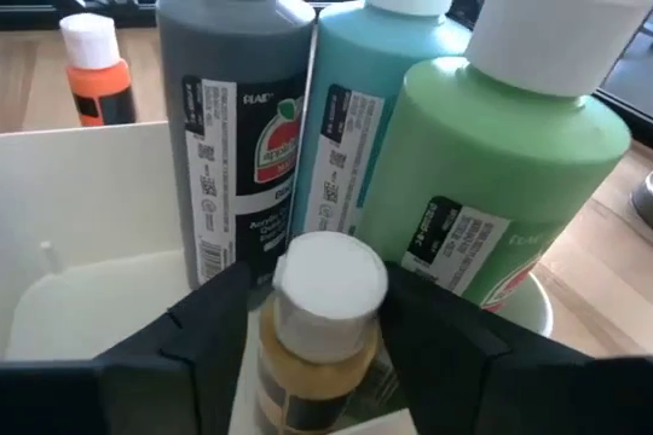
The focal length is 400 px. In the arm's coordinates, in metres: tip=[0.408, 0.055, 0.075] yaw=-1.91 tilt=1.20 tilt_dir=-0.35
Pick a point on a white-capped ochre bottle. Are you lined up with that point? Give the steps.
White-capped ochre bottle: at (328, 317)
Spot straight below the gripper: (322, 280)
Offset right in the image ≈ -0.001 m
Offset up in the image ≈ -0.021 m
Image right, in the arm's axes = (cos(yaw), sin(yaw)) = (cos(-1.91), sin(-1.91)) = (-0.333, -0.943)
Image up, in the arm's axes = (-sin(yaw), cos(yaw)) = (0.943, -0.333)
Move = offset right · image right + offset up · image up = -0.001 · (-0.333, -0.943) + (-0.021) · (0.943, -0.333) = (-0.019, 0.008) m
Goal = tip + move = (0.408, 0.055) + (-0.019, 0.008) = (0.389, 0.063) m
Distance to move = √((-0.019)² + 0.008²) = 0.021 m
Lined up (within 0.02 m)? 0.021 ≥ 0.02, so no
